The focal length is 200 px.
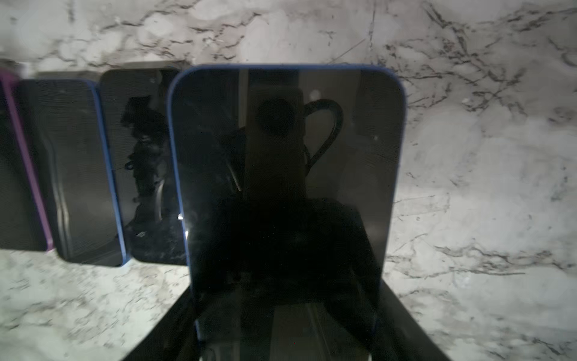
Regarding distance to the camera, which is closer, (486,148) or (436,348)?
(436,348)

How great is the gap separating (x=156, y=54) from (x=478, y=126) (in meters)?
0.234

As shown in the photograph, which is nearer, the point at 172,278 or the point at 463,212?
the point at 463,212

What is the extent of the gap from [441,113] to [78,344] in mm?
395

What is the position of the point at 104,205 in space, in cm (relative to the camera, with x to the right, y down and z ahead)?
(-14.5, 2.5, 16.7)

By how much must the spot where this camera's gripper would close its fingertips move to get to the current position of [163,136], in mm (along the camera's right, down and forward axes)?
(-86, -76, 56)

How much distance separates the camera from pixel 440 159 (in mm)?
145

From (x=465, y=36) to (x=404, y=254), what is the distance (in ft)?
0.486

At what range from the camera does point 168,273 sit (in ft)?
0.608

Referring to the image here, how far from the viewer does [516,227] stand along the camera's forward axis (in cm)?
15.0

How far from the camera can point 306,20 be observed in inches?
5.32

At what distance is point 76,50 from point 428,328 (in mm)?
354

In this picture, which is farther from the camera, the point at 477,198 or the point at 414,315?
the point at 414,315

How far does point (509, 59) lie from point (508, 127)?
41 mm

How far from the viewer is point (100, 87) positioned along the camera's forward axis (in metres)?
0.148

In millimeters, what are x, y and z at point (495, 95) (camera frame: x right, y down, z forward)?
(144, -48, 134)

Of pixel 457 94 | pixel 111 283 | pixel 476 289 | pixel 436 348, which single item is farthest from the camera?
pixel 111 283

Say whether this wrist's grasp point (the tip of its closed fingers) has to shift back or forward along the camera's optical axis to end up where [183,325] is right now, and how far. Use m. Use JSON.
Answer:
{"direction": "back", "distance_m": 0.031}

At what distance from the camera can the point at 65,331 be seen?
212 millimetres

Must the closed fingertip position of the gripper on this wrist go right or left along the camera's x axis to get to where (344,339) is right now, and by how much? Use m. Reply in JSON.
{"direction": "right", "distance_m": 0.022}

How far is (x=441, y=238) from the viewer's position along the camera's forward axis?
15.6cm

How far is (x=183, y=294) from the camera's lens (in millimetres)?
73

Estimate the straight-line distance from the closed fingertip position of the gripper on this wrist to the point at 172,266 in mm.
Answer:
135

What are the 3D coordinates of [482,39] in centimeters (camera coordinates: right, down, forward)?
(12.9, -8.0, 12.8)

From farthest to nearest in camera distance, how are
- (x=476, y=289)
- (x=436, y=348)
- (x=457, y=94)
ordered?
1. (x=476, y=289)
2. (x=457, y=94)
3. (x=436, y=348)

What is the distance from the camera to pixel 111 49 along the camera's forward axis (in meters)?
0.150

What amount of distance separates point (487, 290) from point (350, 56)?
0.202 metres
